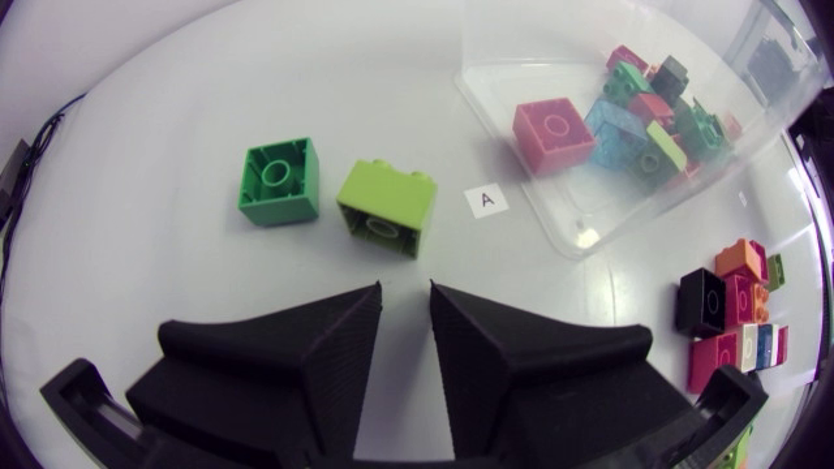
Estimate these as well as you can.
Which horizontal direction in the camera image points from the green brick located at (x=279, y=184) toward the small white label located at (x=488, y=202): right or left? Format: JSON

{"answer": "right"}

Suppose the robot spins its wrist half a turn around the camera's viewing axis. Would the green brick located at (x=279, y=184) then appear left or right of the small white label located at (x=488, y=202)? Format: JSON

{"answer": "right"}

